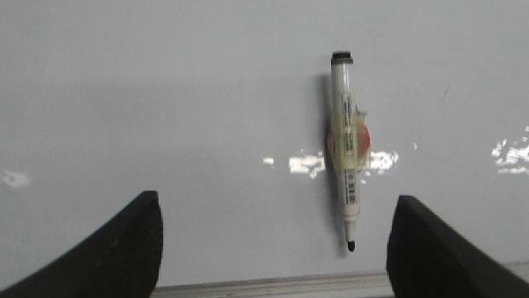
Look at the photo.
[request] can u tell if the marker is left or right of gripper
[reply] right
[request] How much approach distance remains between the fingertips and the marker, in cm? Round it. Leave out the unit.
[reply] 16
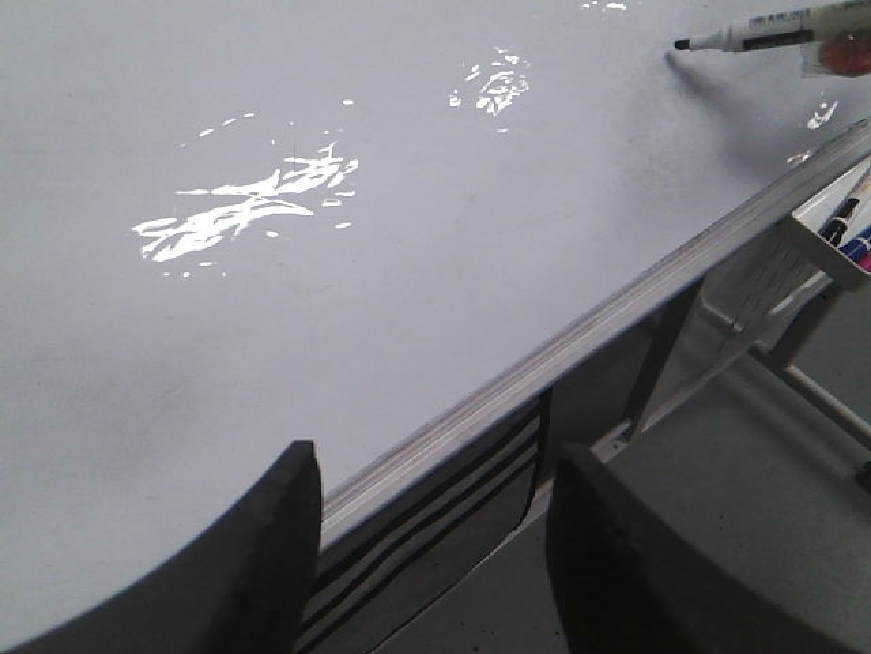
[request] can u tell if the marker seen at 803,26 is left or right of gripper
[reply] right
[request] How much approach distance remains between the fingertips and the marker seen at 803,26, in cm? Round it. Leave out the unit.
[reply] 22
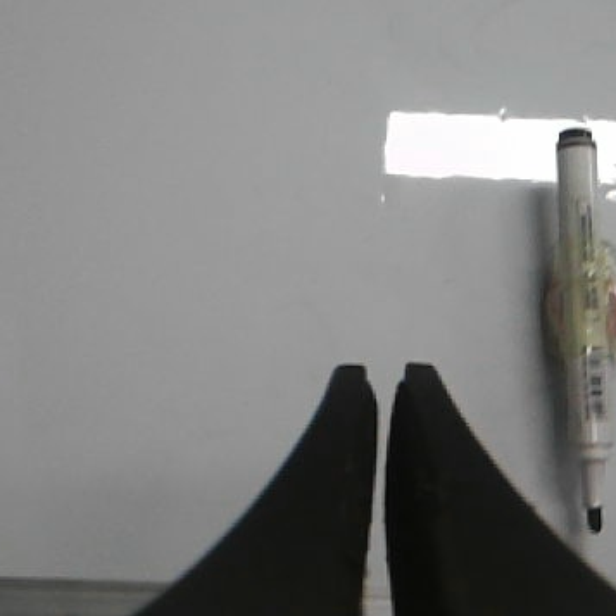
[request] can u tell if the marker is left or right of gripper
[reply] right
[request] How much approach distance remains between the fingertips and the marker, in cm? Round it. Leave out the unit.
[reply] 17
